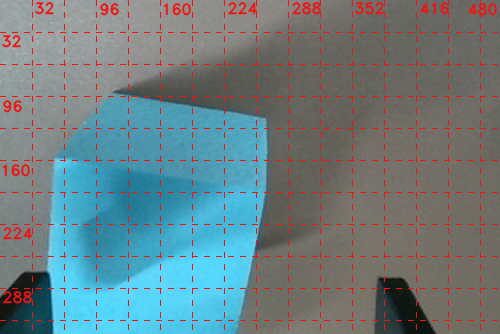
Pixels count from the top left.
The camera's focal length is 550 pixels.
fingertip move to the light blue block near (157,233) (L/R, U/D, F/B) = Left: 1 in, up: 1 in and back: 0 in.
